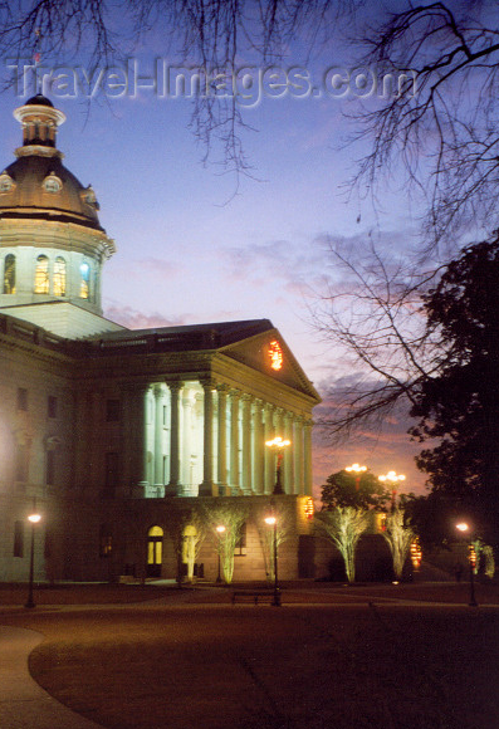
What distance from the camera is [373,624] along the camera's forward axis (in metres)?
28.1

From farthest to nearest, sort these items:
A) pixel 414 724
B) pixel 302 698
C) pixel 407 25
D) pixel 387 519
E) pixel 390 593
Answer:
pixel 387 519 > pixel 390 593 > pixel 302 698 > pixel 414 724 > pixel 407 25

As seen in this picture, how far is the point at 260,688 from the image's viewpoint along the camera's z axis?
15889 mm

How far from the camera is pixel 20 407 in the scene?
7677 cm

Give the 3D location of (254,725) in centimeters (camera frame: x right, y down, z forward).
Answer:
(6, 464, 1243)

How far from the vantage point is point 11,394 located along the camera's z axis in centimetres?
7498

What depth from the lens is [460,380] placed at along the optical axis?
15.9 m

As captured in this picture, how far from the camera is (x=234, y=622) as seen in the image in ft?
101

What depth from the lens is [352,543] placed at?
221 ft

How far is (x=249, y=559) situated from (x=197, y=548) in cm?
659

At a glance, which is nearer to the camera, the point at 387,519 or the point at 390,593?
the point at 390,593

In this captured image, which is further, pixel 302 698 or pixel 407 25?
pixel 302 698

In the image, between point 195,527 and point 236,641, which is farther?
point 195,527

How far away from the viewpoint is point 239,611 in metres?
36.9

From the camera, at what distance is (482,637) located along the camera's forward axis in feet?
74.8

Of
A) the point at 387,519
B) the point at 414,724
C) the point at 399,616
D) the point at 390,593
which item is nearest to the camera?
the point at 414,724

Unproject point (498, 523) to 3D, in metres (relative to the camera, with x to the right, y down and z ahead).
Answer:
(4.35, 2.78, 17.09)

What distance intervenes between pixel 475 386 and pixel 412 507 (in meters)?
55.1

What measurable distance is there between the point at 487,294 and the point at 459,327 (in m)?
0.67

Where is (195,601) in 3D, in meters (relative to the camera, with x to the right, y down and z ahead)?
(-2.53, 11.11, 45.50)

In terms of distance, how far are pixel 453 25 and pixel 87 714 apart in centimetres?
1025

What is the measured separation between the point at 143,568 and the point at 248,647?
53.4 metres

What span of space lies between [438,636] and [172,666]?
24.3 feet
